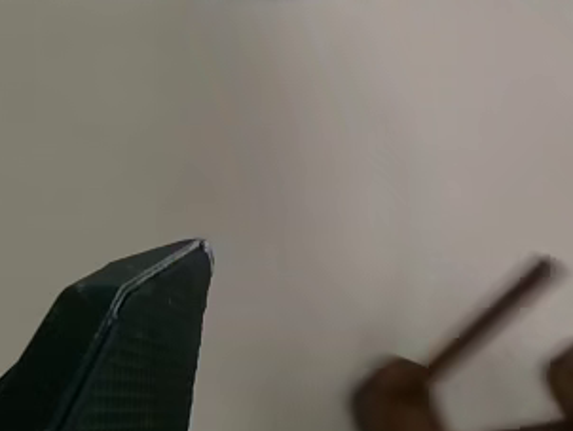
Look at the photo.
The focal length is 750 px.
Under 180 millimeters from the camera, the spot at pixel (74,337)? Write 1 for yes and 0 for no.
1
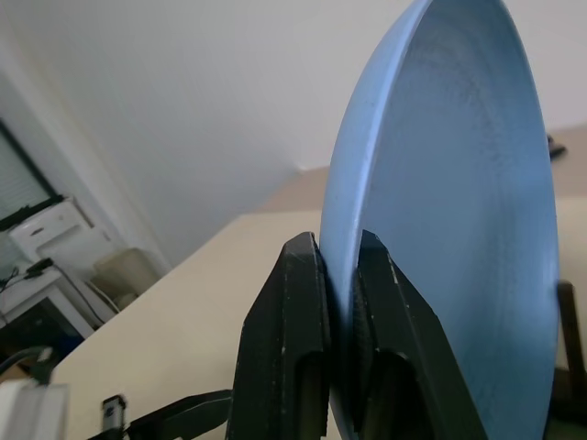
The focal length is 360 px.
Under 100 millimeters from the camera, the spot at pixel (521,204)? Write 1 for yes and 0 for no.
0
